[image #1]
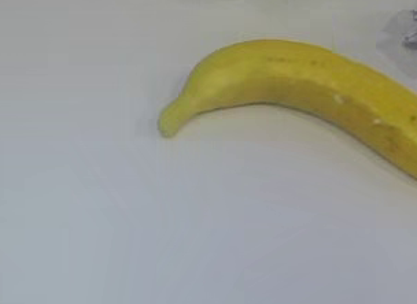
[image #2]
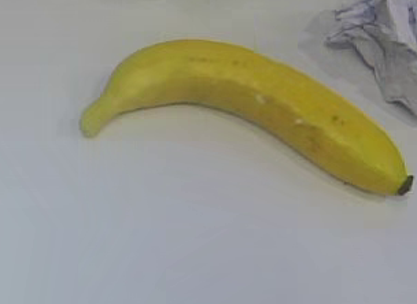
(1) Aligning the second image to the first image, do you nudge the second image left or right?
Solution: right
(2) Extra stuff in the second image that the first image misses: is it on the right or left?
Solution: right
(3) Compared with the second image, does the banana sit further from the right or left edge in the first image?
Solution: left
